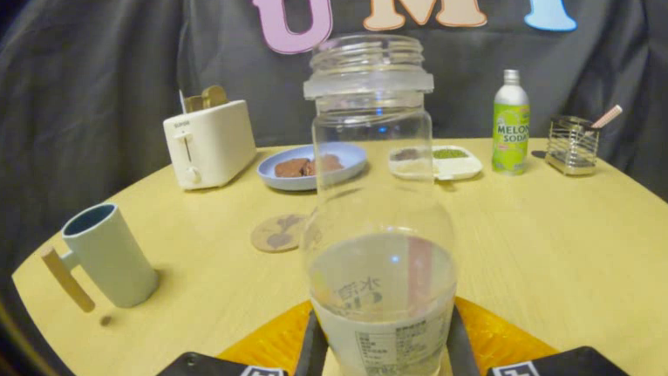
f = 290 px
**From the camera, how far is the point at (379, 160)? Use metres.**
About 0.085 metres.

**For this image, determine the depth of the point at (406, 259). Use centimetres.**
Approximately 8.6 centimetres.

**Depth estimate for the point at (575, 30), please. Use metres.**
0.443 metres, roughly.

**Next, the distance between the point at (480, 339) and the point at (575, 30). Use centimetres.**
It comes to 88.8 centimetres.

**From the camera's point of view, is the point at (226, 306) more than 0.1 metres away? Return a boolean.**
true

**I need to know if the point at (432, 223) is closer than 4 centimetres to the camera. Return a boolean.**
false

